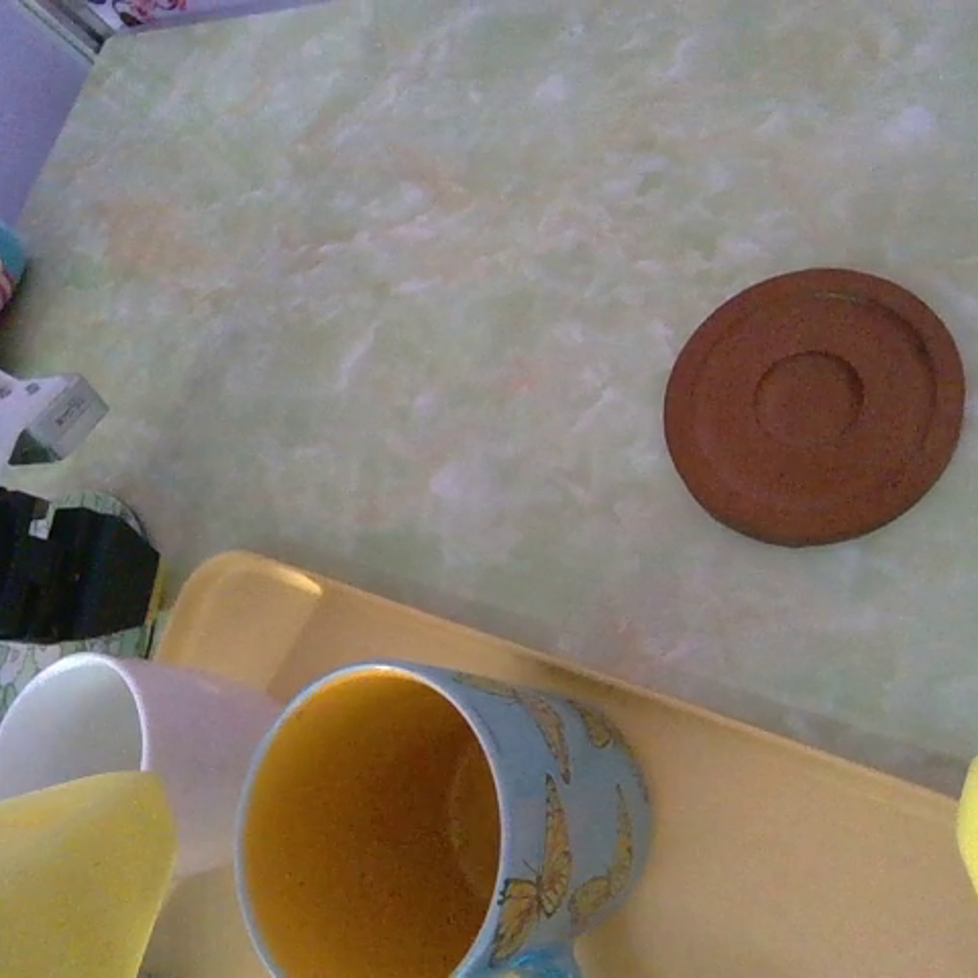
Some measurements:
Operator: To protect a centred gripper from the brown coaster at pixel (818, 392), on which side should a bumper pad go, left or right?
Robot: Right.
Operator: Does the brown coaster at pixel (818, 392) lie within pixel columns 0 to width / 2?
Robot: No.
